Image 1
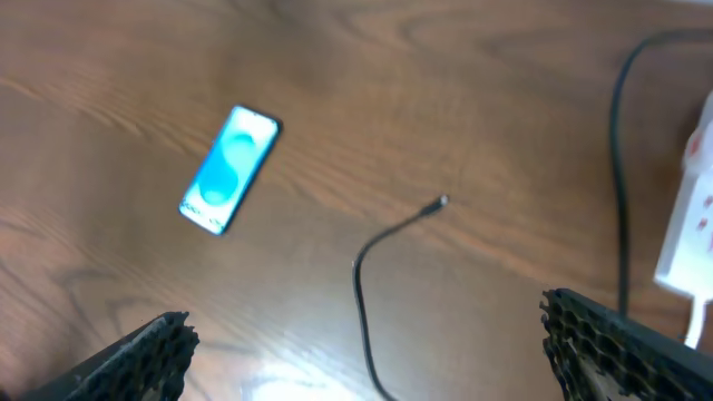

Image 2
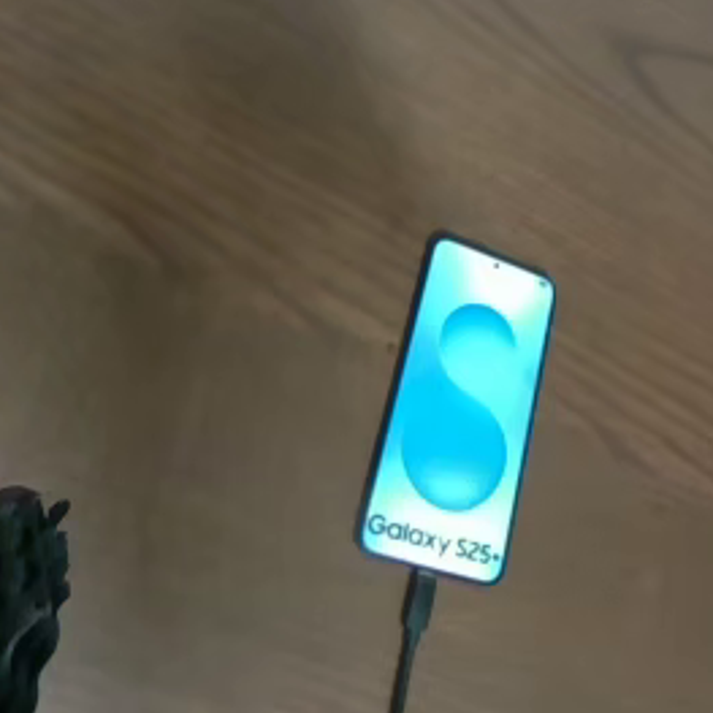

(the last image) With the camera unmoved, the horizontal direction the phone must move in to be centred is left.
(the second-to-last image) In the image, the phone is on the left.
